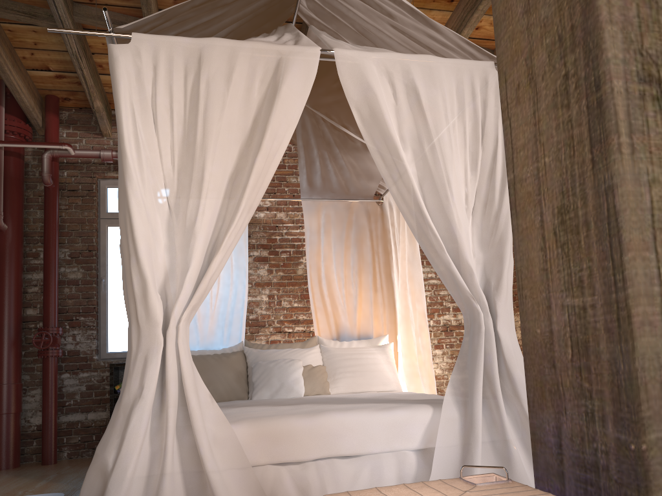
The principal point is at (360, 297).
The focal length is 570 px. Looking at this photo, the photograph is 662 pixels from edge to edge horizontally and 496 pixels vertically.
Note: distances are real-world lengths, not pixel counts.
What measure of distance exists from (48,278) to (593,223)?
17.5 ft

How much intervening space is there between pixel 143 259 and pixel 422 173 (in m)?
1.26

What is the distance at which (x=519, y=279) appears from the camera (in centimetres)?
100

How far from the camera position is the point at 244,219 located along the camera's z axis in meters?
2.38

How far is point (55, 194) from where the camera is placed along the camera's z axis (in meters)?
5.25

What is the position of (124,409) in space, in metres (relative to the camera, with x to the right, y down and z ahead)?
(-0.88, 0.42, 2.13)

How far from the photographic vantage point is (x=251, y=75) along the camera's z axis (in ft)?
7.97

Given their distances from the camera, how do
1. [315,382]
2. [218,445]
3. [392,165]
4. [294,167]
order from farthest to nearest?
1. [294,167]
2. [315,382]
3. [392,165]
4. [218,445]

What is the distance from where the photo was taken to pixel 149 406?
2.13 meters

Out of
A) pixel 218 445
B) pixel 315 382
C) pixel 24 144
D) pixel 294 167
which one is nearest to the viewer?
pixel 218 445

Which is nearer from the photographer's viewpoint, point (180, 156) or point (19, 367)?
point (180, 156)

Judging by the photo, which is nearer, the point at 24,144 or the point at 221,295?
the point at 221,295

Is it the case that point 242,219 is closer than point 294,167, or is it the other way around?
point 242,219

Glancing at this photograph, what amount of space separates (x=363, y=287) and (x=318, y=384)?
102 cm

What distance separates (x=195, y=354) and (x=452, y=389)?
2391 mm

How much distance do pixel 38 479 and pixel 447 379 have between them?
390 centimetres

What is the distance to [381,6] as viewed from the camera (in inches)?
111

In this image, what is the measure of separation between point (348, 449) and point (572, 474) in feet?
5.50

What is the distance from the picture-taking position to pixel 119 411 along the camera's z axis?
2139 millimetres

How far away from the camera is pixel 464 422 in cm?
249

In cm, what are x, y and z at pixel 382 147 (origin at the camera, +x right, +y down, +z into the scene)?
(10, -67, 254)

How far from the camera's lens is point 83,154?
5201 mm

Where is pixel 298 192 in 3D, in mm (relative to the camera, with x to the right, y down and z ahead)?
(-653, -1110, 6052)
